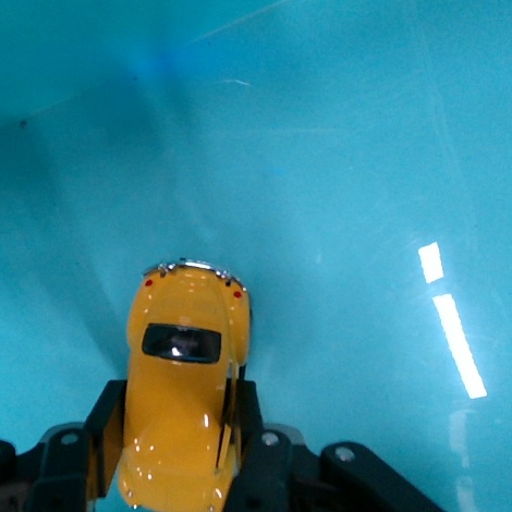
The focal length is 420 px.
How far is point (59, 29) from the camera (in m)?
0.12
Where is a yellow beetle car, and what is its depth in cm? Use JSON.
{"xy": [190, 311], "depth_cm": 14.6}
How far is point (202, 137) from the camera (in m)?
0.16
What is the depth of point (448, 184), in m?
0.15
